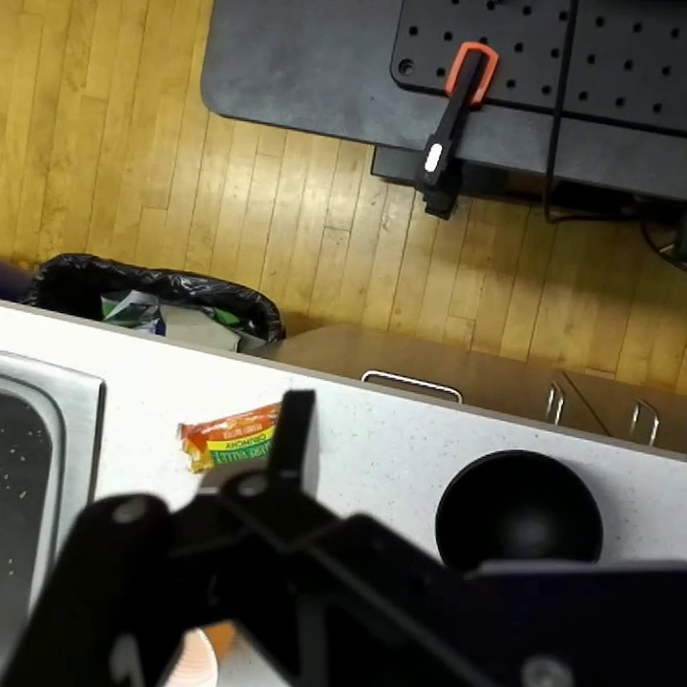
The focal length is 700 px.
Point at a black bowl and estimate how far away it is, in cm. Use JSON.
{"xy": [515, 507], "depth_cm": 57.7}
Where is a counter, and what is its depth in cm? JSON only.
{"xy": [377, 430], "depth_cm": 59.8}
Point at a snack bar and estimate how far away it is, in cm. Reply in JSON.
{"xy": [234, 442], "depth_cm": 59.3}
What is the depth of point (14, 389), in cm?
64.4
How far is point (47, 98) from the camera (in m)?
1.623
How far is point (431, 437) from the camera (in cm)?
59.2
